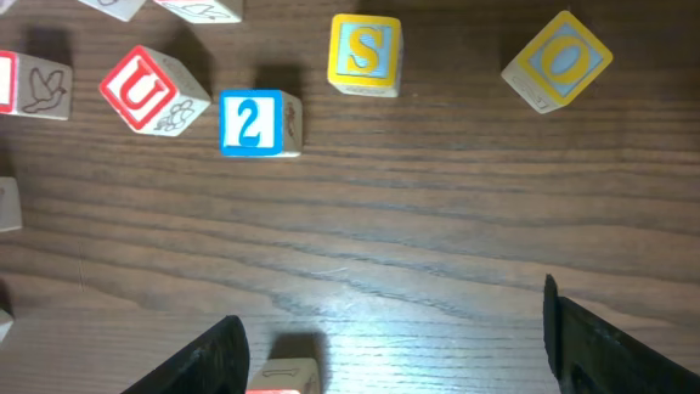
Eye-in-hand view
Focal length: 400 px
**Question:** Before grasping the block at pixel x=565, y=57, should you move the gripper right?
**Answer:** Yes

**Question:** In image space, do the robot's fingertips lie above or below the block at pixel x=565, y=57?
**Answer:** Below

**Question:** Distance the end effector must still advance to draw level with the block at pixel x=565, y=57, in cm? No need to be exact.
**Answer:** 10 cm

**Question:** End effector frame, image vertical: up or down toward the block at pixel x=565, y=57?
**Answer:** Up

